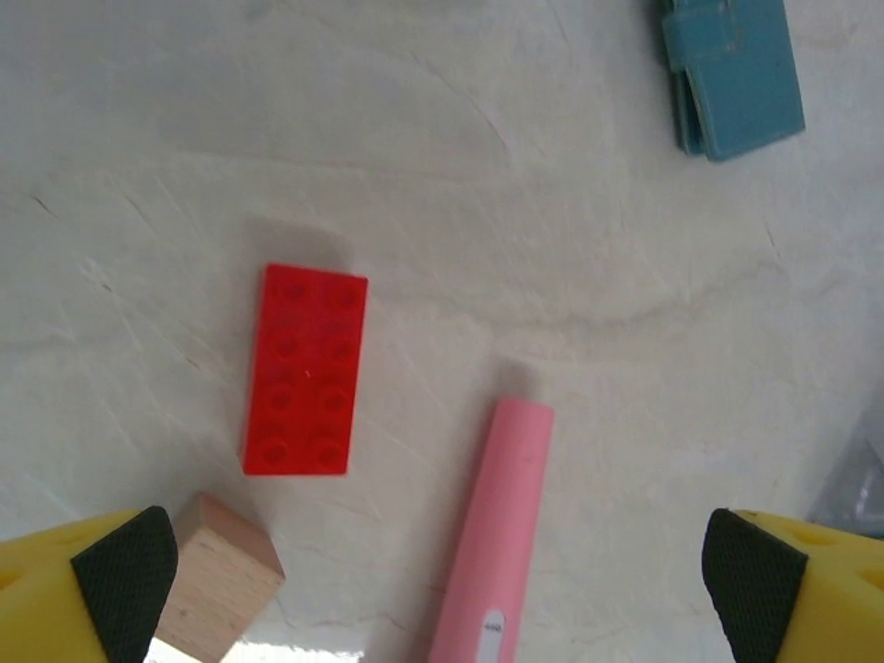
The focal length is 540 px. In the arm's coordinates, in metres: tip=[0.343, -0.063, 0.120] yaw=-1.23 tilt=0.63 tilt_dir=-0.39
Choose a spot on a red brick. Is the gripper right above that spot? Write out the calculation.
Red brick: at (305, 372)
Where the gripper would land: (319, 448)
Gap right in the image ≈ -0.004 m
Gap up in the image ≈ 0.024 m
Image right, in the arm's axes = (cos(yaw), sin(yaw)) = (cos(-1.23), sin(-1.23)) = (0.334, -0.942)
Image up, in the arm's axes = (-sin(yaw), cos(yaw)) = (0.942, 0.334)
Move = gap right * image right + gap up * image up = -0.004 * (0.334, -0.942) + 0.024 * (0.942, 0.334) = (0.021, 0.012) m
New position = tip + move = (0.343, -0.063) + (0.021, 0.012) = (0.364, -0.051) m
Distance to move = sqrt(0.021^2 + 0.012^2) = 0.024 m
Lined up (within 0.02 m)? 0.024 >= 0.02, so no
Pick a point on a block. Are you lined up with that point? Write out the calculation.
Block: at (214, 573)
Where the gripper would land: (319, 448)
Gap right in the image ≈ -0.031 m
Gap up in the image ≈ -0.029 m
Image right, in the arm's axes = (cos(yaw), sin(yaw)) = (cos(-1.23), sin(-1.23)) = (0.334, -0.942)
Image up, in the arm's axes = (-sin(yaw), cos(yaw)) = (0.942, 0.334)
Move = gap right * image right + gap up * image up = -0.031 * (0.334, -0.942) + (-0.029) * (0.942, 0.334) = (-0.038, 0.020) m
New position = tip + move = (0.343, -0.063) + (-0.038, 0.020) = (0.305, -0.043) m
Distance to move = sqrt((-0.038)^2 + 0.020^2) = 0.043 m
Lined up (within 0.02 m)? 0.043 >= 0.02, so no
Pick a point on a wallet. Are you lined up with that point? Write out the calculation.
Wallet: at (739, 76)
Where the gripper would land: (319, 448)
Gap right in the image ≈ 0.176 m
Gap up in the image ≈ 0.144 m
Image right, in the arm's axes = (cos(yaw), sin(yaw)) = (cos(-1.23), sin(-1.23)) = (0.334, -0.942)
Image up, in the arm's axes = (-sin(yaw), cos(yaw)) = (0.942, 0.334)
Move = gap right * image right + gap up * image up = 0.176 * (0.334, -0.942) + 0.144 * (0.942, 0.334) = (0.194, -0.118) m
New position = tip + move = (0.343, -0.063) + (0.194, -0.118) = (0.537, -0.181) m
Distance to move = sqrt(0.194^2 + (-0.118)^2) = 0.227 m
Lined up (within 0.02 m)? 0.227 >= 0.02, so no
